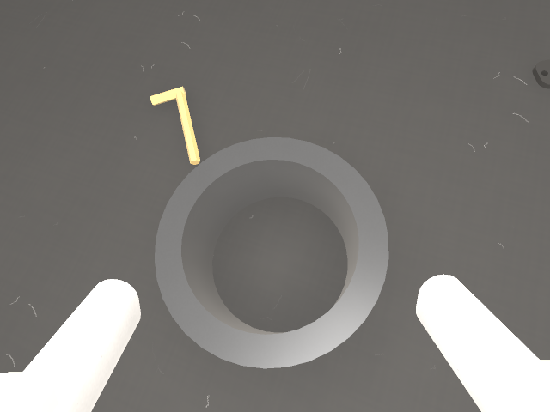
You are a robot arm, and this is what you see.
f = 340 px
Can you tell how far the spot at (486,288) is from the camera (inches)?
About 6.8in
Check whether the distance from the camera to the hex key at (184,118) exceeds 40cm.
No
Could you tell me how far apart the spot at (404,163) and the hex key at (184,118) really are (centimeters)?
About 14.2cm
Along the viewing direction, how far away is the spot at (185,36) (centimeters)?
About 25.3cm
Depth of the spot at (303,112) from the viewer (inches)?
About 8.6in
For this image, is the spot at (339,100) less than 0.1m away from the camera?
No
